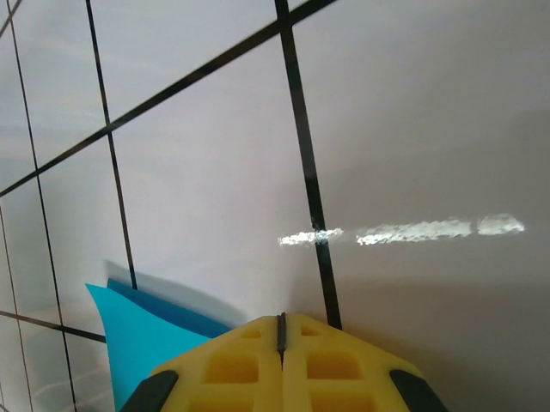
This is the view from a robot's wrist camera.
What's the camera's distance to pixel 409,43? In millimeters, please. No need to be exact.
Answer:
69 millimetres
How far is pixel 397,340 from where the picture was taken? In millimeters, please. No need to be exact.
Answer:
78 millimetres
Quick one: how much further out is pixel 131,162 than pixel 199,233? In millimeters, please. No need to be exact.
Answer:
23 millimetres
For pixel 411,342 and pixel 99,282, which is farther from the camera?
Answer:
pixel 99,282
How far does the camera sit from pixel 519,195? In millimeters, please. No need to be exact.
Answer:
61 millimetres
